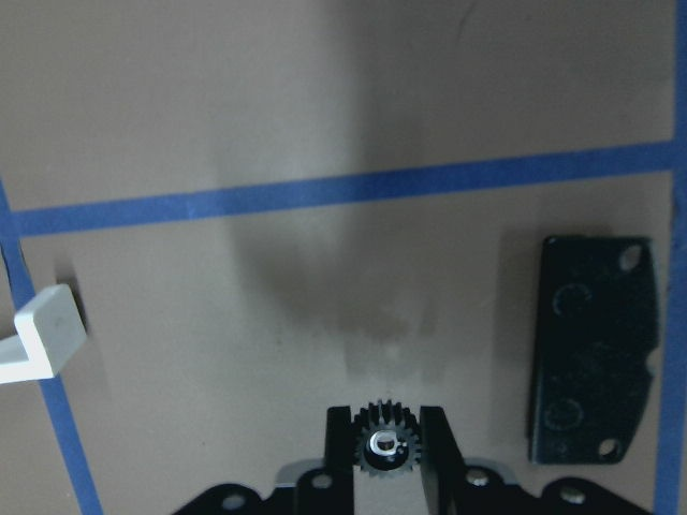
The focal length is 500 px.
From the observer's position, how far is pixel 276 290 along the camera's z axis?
0.18m

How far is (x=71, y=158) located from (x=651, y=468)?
25.1 centimetres

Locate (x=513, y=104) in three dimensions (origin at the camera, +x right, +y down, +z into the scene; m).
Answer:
(0.055, -0.051, 0.164)

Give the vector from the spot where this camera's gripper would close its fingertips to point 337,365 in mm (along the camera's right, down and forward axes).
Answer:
(-16, -16, 33)

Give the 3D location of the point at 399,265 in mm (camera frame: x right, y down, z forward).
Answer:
(19, 2, 181)

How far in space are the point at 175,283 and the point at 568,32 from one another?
159 mm

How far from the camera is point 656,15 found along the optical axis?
15.5 cm

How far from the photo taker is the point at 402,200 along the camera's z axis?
17.4 centimetres

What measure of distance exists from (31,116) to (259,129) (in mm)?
79

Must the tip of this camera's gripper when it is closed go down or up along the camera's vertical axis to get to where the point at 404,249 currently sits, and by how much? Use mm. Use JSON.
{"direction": "up", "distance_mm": 61}

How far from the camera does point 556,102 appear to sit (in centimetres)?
16.3

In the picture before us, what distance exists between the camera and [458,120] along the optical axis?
0.17m

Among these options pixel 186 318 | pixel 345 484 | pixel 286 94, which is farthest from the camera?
pixel 186 318

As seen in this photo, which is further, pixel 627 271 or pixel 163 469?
pixel 163 469

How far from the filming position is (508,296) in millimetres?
182

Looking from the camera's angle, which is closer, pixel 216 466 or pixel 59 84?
pixel 59 84

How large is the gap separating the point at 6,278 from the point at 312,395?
125mm

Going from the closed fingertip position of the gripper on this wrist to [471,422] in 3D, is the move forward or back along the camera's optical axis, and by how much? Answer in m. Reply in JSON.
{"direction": "forward", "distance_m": 0.037}

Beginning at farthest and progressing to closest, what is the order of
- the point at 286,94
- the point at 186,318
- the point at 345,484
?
the point at 186,318
the point at 286,94
the point at 345,484

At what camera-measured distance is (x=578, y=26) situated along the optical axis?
157 millimetres

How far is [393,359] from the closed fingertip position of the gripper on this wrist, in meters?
0.04

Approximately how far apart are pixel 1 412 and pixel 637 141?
0.26 meters

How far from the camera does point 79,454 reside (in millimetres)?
209

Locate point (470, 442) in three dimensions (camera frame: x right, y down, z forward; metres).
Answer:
(0.050, 0.073, 0.199)

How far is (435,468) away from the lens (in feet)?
0.43

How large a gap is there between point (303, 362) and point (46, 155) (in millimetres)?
119

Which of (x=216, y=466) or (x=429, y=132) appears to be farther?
(x=216, y=466)
